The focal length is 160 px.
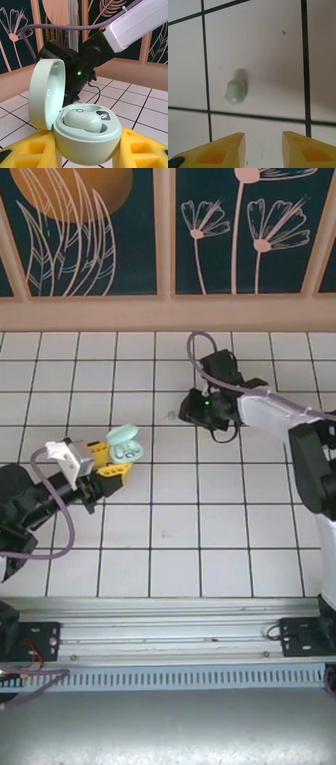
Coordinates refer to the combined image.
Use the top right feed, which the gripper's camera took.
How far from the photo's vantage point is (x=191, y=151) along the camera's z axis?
7.0 cm

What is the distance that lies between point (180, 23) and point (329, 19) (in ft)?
0.510

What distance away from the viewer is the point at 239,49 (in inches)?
5.58

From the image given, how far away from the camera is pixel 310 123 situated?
0.374ft

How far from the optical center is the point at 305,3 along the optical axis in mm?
110

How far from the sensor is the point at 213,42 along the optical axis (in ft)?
0.516

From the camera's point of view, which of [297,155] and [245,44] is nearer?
[297,155]

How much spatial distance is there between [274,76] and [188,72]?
103mm

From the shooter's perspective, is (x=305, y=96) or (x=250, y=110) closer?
(x=305, y=96)

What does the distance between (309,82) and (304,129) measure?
35mm

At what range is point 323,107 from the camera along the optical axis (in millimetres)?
109

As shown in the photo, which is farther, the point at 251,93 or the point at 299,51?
the point at 251,93

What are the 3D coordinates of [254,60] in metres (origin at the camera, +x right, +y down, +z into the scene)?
(0.002, -0.020, 0.135)

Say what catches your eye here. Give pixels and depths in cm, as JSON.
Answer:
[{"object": "loose earbud", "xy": [236, 92], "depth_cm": 13.4}]

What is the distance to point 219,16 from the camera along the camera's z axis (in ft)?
0.495

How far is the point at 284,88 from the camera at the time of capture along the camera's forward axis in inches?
4.83

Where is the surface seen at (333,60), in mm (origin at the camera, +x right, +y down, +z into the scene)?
(54, -15, 103)

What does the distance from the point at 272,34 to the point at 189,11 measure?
0.104m
